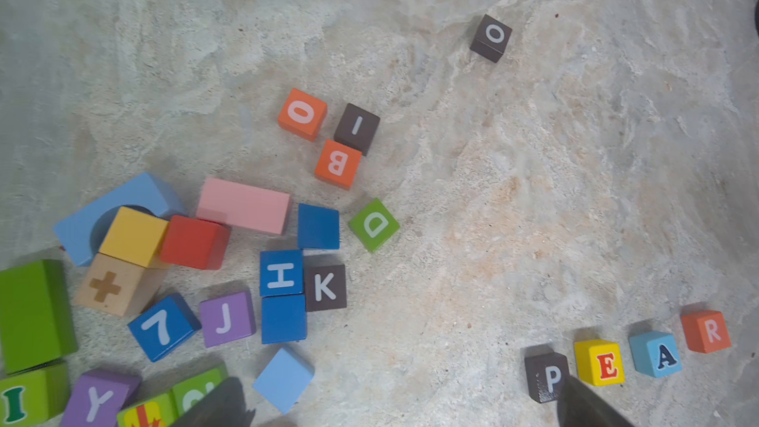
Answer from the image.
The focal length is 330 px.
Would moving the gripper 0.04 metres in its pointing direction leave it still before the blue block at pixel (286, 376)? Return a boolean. true
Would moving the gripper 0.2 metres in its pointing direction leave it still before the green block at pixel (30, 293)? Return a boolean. false
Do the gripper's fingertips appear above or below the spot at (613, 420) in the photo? above
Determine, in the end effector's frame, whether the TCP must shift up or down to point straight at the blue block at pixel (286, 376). down
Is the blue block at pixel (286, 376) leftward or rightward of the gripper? left
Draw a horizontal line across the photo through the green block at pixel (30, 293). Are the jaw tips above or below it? below
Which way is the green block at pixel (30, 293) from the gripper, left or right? left
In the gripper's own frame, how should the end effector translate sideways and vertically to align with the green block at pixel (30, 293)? left: 0.232 metres and down: 0.049 metres
